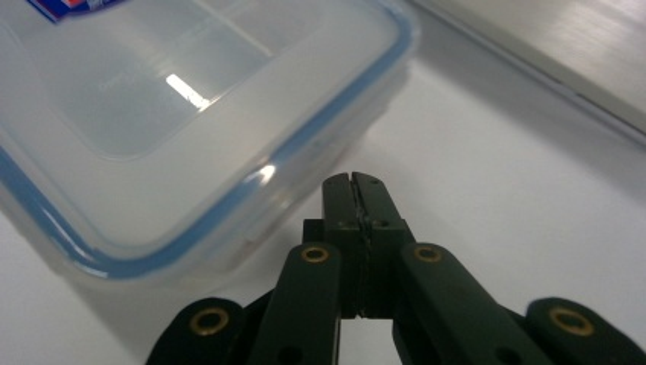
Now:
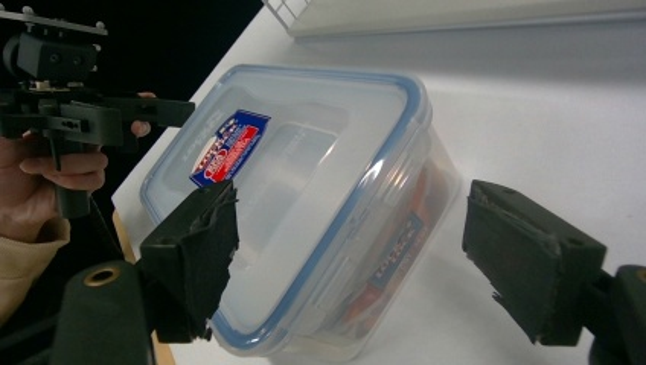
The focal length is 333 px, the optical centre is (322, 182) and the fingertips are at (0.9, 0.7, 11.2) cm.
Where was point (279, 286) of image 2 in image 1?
[185, 200]
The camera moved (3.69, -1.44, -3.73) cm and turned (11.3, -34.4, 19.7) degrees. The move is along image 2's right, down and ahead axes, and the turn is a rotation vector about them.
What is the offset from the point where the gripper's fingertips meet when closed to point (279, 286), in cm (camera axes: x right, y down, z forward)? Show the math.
Match in image 1: (185, 200)
Lens distortion: small
Corrected for the turn = (185, 200) rotated by (-11.3, 34.4, -19.7) degrees = (414, 276)
Disparity in x = 414 - 279 = 135 px
Pixels from centre = 414 - 322 = 92 px
Depth = (focal length * move right - pixels from centre * move ahead) / disparity = (333 * 3.69 - 92 * (-3.73)) / 135 = (1228.77 - (-343.16)) / 135 = 1571.93 / 135 = 11.6 cm
Right of the camera = (x - centre x) * depth / focal length = (279 - 322) * 11.6 / 333 = -1.5 cm
Down from the camera = (y - centre y) * depth / focal length = (286 - 182) * 11.6 / 333 = 3.6 cm
From the fingertips = (right, down, depth) - fingertips = (-1.5, 3.6, 11.6) - (0.9, 0.7, 11.2) = (-2.4, 2.9, 0.4) cm
Between the fingers? no
